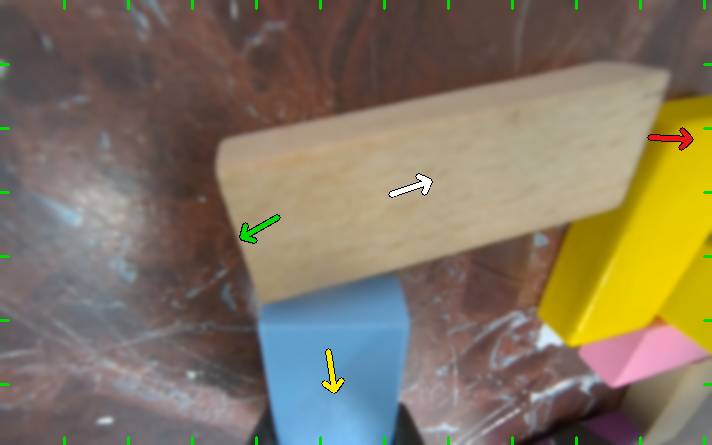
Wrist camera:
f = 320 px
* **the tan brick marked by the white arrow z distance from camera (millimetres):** 53
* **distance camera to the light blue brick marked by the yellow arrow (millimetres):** 68
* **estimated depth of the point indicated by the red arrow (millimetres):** 66
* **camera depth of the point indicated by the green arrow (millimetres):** 48
